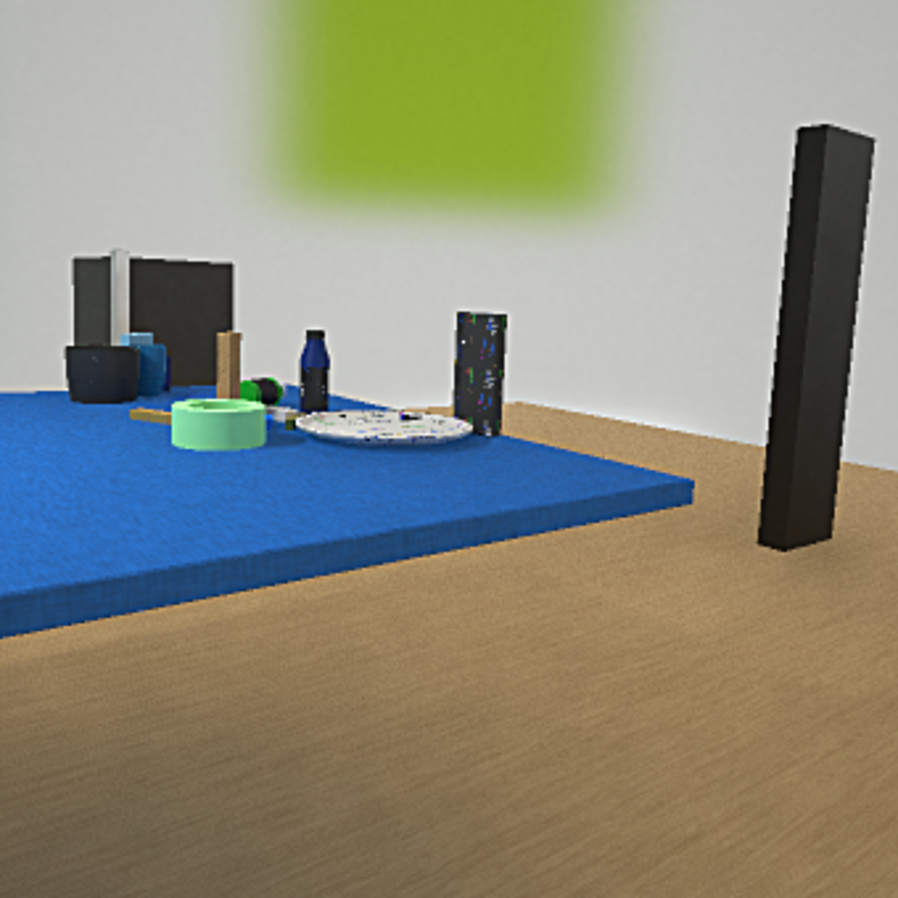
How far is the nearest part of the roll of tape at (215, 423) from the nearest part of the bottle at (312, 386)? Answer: About 171mm.
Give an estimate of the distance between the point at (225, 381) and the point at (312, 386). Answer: About 137mm.
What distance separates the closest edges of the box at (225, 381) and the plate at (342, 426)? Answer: About 110mm.
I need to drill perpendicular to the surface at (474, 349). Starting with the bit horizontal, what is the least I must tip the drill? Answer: About 0°.
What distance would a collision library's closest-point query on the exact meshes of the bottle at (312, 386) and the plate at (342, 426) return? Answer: About 44mm.
